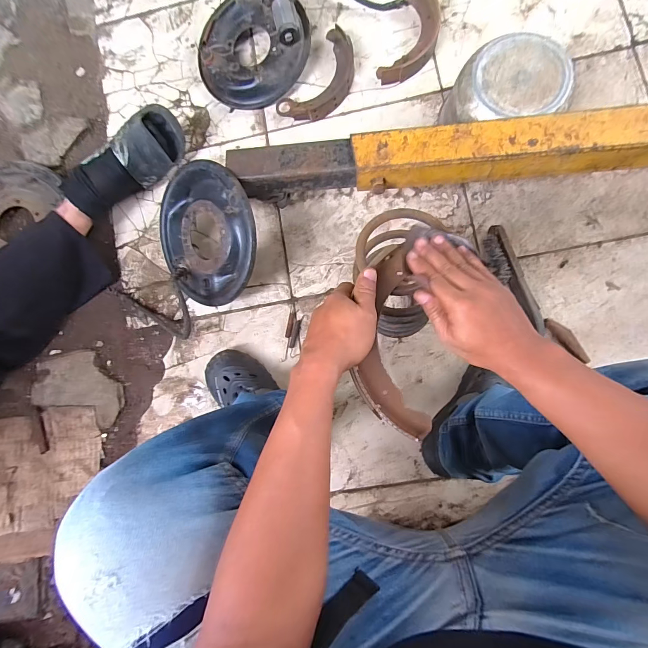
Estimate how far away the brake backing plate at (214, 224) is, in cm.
67.0
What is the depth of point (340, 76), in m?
0.74
